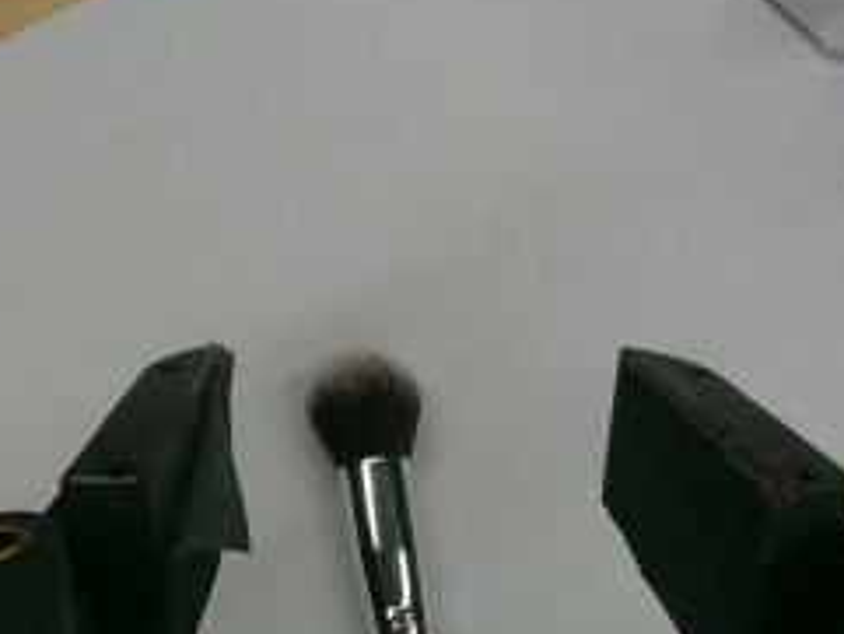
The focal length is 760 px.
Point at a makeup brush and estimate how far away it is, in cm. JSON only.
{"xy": [365, 401], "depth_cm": 21.6}
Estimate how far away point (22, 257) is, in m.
0.266
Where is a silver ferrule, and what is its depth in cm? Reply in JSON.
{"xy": [376, 481], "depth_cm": 21.1}
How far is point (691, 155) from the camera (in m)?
0.264
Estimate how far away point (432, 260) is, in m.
0.255
